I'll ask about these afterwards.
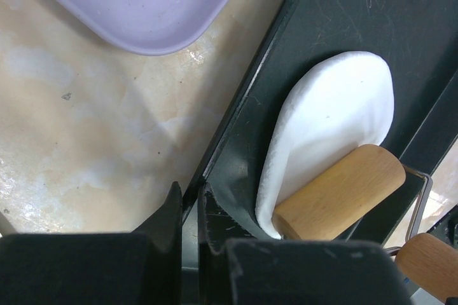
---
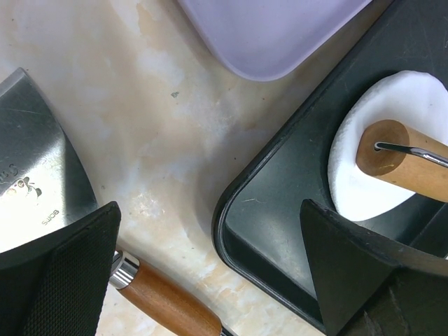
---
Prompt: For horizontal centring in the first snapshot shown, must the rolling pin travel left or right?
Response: left

